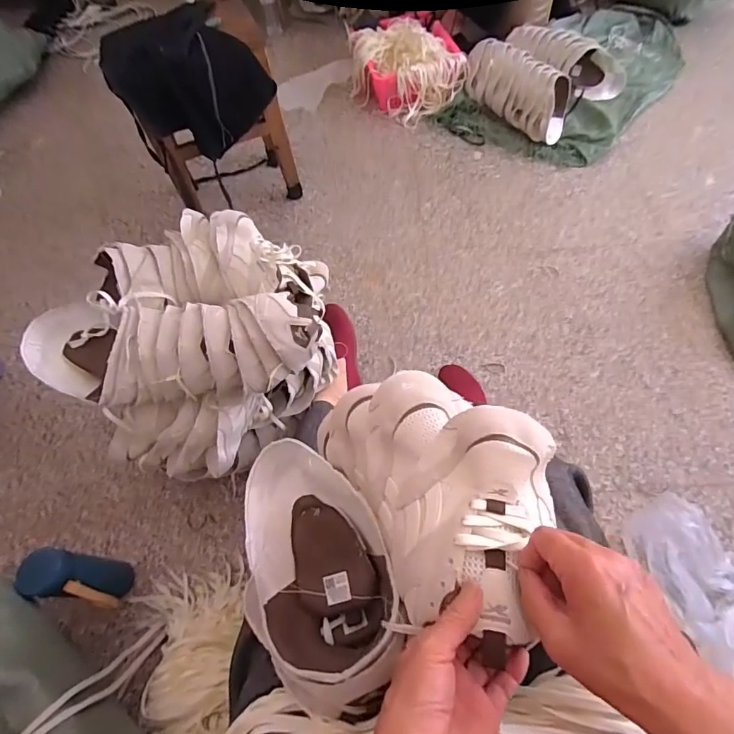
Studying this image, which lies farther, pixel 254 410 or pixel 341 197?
pixel 341 197

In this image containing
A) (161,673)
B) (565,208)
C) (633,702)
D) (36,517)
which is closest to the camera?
(633,702)

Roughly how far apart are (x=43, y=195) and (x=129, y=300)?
3.004 feet

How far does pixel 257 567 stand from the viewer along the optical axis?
0.43 m

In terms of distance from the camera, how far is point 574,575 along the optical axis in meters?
0.28

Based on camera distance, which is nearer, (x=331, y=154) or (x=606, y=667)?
(x=606, y=667)

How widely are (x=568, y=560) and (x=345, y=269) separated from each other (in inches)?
37.32

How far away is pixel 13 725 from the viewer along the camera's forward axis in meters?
0.52

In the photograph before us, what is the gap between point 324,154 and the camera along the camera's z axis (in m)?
1.35

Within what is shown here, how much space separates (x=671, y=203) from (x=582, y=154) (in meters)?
0.28

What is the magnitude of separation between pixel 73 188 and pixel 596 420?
5.025ft

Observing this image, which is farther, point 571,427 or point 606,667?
point 571,427

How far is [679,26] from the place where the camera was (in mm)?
1557

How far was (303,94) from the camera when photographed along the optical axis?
141.9 centimetres

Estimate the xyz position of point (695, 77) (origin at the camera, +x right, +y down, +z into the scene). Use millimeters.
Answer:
(1079, -950, 1435)

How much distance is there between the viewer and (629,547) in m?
0.79

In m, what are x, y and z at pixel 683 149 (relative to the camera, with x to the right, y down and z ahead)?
(0.911, -0.627, 1.261)

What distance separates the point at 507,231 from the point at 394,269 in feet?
1.06

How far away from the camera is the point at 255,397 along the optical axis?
75.2 cm

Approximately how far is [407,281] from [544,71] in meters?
0.77

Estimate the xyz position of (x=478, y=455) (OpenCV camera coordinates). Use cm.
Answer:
(9.4, 7.5, 37.3)

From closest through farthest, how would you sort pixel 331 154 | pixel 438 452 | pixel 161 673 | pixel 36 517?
pixel 438 452 → pixel 161 673 → pixel 36 517 → pixel 331 154

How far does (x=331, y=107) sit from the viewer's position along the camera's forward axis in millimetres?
1439
